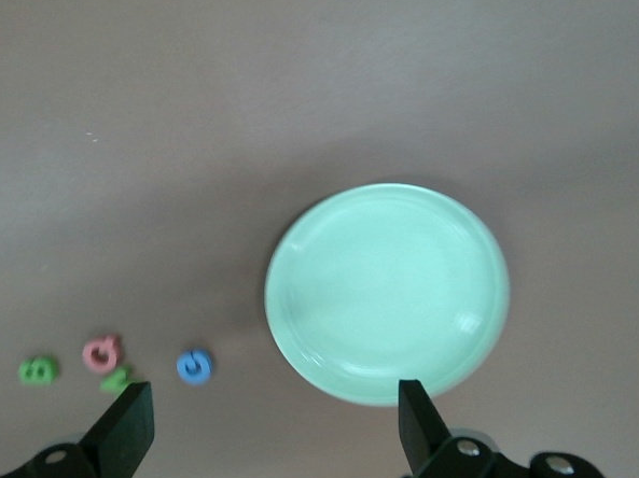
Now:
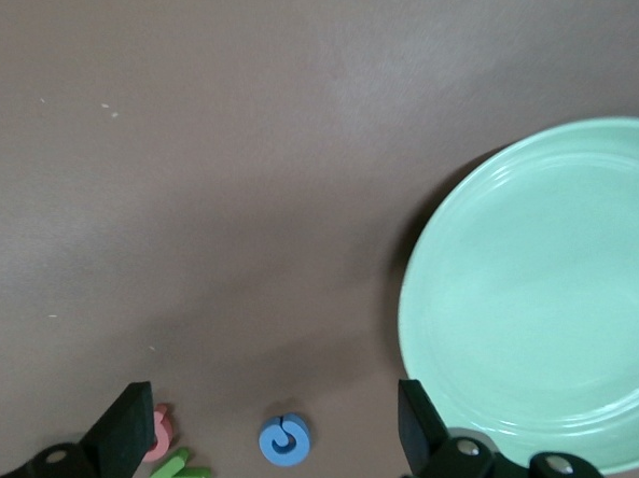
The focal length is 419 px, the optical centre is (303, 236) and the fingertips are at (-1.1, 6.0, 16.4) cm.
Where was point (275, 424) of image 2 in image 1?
[188, 355]
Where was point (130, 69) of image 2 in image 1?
[107, 111]
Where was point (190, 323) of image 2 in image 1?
[136, 282]
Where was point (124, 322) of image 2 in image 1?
[92, 277]
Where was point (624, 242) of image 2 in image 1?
[422, 259]
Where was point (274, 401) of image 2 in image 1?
[188, 339]
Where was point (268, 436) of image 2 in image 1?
[183, 363]
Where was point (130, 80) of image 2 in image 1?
[106, 118]
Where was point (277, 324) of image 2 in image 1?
[193, 287]
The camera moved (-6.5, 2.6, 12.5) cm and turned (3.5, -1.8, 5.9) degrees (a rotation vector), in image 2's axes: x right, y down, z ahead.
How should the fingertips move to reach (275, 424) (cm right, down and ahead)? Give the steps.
Same point in image 1: (188, 355)
Lens distortion: small
Without the rotation = (188, 355) rotated by (-3.5, 1.8, -5.9) degrees = (214, 393)
Parallax in x = 214 - 275 = -61 px
Pixels from centre = 214 - 303 = -89 px
Depth = (focal length × move right - pixels from centre × move ahead) / parallax = (419 × (-6.5) - (-89) × 12.5) / (-61) = (-2723.5 - (-1112.5)) / (-61) = -1611 / (-61) = 26.4 cm
Right of the camera ≈ -1.8 cm
Down from the camera ≈ 12.0 cm
From the fingertips = (right, down, depth) - fingertips = (-1.8, 12.0, 26.4) - (-1.1, 6.0, 16.4) = (-0.7, 6.0, 10.0) cm
Would closing now pinch that exact spot? no
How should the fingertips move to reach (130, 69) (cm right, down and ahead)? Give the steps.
Same point in image 1: (107, 111)
Lens distortion: small
Without the rotation = (107, 111) rotated by (-3.5, 1.8, -5.9) degrees = (115, 159)
Parallax in y = 159 - 69 = 90 px
Pixels from centre = 159 - 236 = -77 px
Depth = (focal length × move down - pixels from centre × move ahead) / parallax = (419 × 2.6 - (-77) × 12.5) / 90 = (1089.4 - (-962.5)) / 90 = 2051.9 / 90 = 22.8 cm
Right of the camera = (x - centre x) × depth / focal length = (130 - 303) × 22.8 / 419 = -9.4 cm
Down from the camera = (y - centre y) × depth / focal length = (69 - 236) × 22.8 / 419 = -9.1 cm
From the fingertips = (right, down, depth) - fingertips = (-9.4, -9.1, 22.8) - (-1.1, 6.0, 16.4) = (-8.3, -15.1, 6.4) cm
Would closing now pinch that exact spot? no
